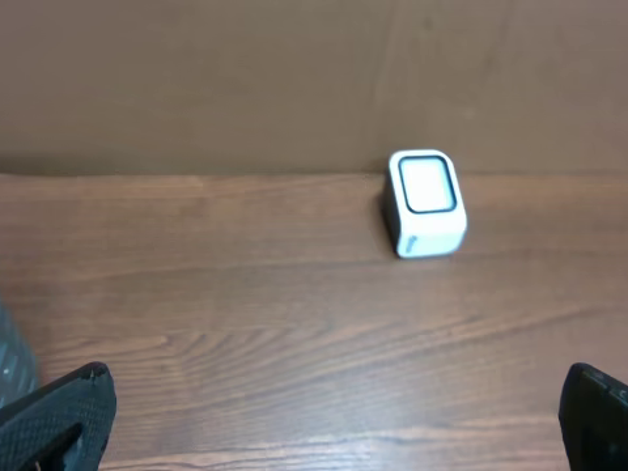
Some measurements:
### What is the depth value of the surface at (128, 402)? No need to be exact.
It's about 42 centimetres away.

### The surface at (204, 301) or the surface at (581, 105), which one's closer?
The surface at (204, 301) is in front.

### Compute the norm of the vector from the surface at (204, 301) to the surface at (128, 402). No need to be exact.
Roughly 13 centimetres in a straight line.

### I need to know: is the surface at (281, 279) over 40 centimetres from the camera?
Yes

